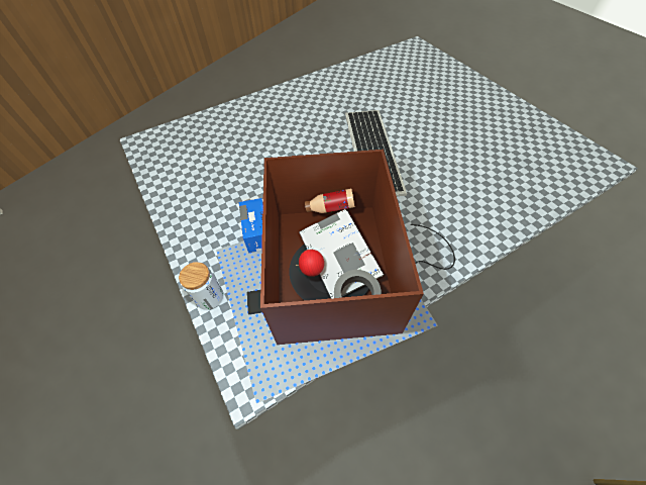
[request] distance from camera to the book at <340, 250>?
A: 234 millimeters
B: 851 millimeters
C: 447 millimeters
[reply] B
[request] please estimate depth for the bottle at <331, 201>
A: 865 millimeters
B: 1252 millimeters
[reply] A
[request] depth check: the box at <251, 223> vs the jar at <201, 285>, which is farther
A: the box
B: the jar
[reply] A
[request] In this photo, does the point at <8, 264> lie less than 3000 millimeters from the point the shot was taken from?
A: Yes
B: No
[reply] A
[request] Determine whether the point at <1, 442> or the point at <248, 304> is closer to the camera.
A: the point at <248, 304>
B: the point at <1, 442>
[reply] A
[request] From this vantage point, how far off is the point at <205, 306>?
A: 487 millimeters
B: 810 millimeters
C: 1347 millimeters
D: 2241 millimeters
[reply] B
[request] I'm trying to figure out if the point at <268, 232> or the point at <500, 239> is closer to the camera. Which?
A: the point at <500, 239>
B: the point at <268, 232>
[reply] B
